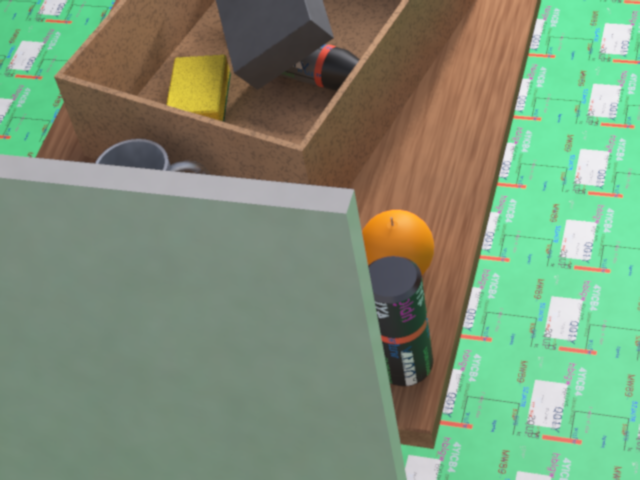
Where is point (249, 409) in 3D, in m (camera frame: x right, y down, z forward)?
(-0.054, 0.129, 1.091)

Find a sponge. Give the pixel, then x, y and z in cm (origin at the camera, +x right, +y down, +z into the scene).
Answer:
(200,85), at (-13.2, -17.1, 158.3)

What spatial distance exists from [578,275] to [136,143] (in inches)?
40.57

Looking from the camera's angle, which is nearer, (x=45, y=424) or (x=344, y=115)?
(x=45, y=424)

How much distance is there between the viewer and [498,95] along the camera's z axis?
1.557m

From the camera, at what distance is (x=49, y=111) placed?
8.890 ft

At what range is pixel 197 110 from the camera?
1558 millimetres

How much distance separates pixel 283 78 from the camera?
5.308ft

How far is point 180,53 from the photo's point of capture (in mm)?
1670

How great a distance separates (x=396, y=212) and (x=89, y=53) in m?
0.392

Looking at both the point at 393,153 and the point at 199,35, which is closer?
the point at 393,153

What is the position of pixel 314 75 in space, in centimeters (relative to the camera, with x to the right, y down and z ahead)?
(-0.6, -18.0, 157.1)

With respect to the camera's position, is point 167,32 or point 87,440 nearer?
point 87,440

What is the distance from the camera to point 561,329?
2220 mm

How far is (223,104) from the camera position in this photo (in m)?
1.585

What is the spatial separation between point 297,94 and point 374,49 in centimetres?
16.7

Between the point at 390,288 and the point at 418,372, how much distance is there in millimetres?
116

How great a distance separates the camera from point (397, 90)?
1.538m
